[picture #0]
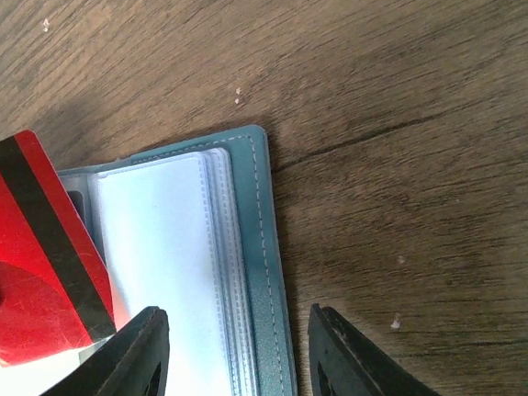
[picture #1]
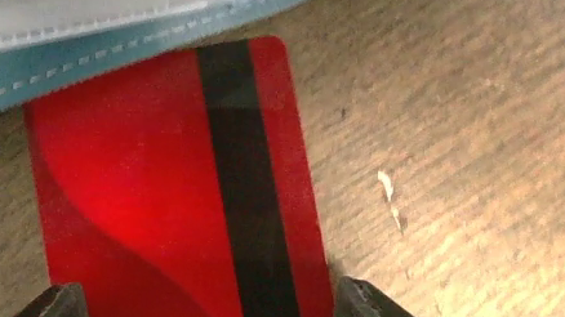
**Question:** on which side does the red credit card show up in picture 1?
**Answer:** left

